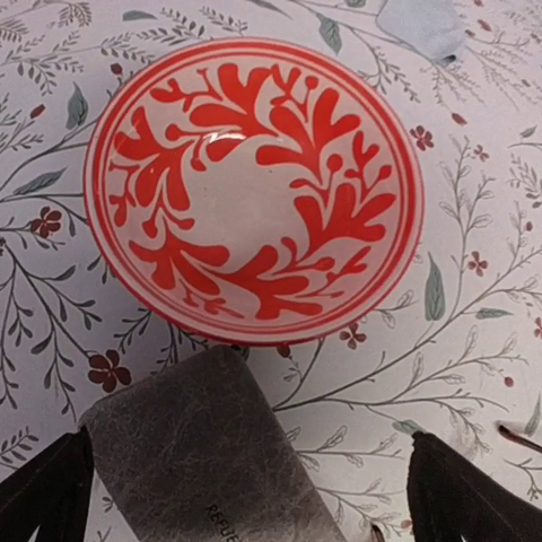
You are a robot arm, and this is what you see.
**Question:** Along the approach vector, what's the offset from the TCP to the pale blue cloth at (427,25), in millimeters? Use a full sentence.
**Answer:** Only counting the approach direction, the pale blue cloth at (427,25) is forward of the fingertip plane by 218 mm.

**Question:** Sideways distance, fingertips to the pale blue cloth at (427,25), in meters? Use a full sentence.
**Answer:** The side offset from the fingertips to the pale blue cloth at (427,25) works out to 0.13 m to the right.

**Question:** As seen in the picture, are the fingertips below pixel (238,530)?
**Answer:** No.

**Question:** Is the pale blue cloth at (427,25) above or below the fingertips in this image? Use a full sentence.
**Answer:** In the image, the pale blue cloth at (427,25) is above the fingertips.

